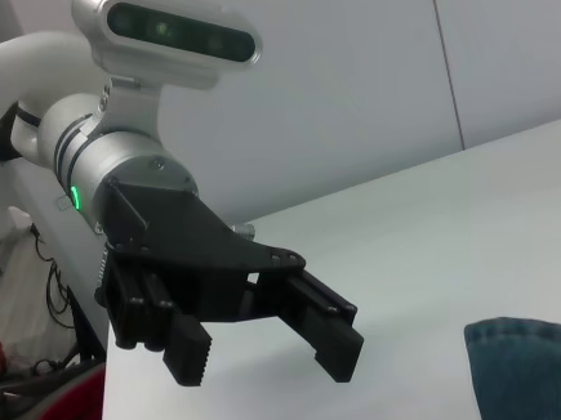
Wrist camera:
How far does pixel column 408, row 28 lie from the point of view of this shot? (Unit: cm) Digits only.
79.0
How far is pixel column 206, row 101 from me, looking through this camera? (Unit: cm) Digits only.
78.3
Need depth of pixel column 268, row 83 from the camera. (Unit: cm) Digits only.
78.8
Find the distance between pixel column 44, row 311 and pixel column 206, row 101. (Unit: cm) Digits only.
159.3
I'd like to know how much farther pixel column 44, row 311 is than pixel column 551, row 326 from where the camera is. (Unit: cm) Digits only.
174.2
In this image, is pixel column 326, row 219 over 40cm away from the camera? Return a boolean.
True
